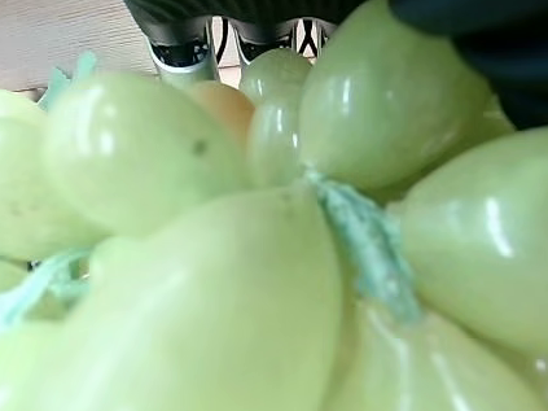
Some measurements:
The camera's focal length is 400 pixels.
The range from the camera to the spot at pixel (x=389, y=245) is 6.2 centimetres.
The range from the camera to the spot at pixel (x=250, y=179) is 7.2 centimetres.
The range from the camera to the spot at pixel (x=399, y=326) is 5.6 centimetres.
